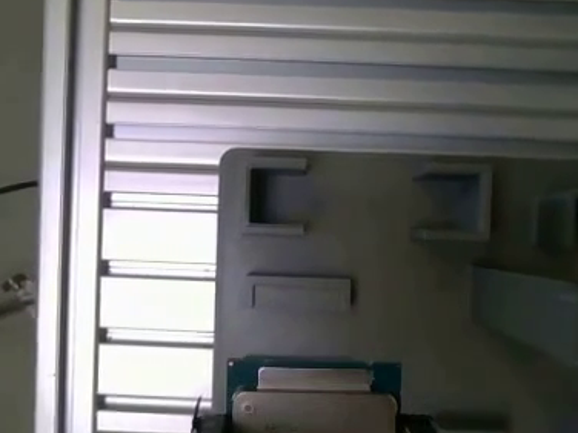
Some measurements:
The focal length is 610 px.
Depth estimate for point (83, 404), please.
~346 millimeters
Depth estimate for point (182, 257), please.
~349 millimeters
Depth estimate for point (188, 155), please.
~350 millimeters
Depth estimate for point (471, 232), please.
~308 millimeters
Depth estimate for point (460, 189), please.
~338 millimeters
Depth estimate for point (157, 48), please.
~351 millimeters
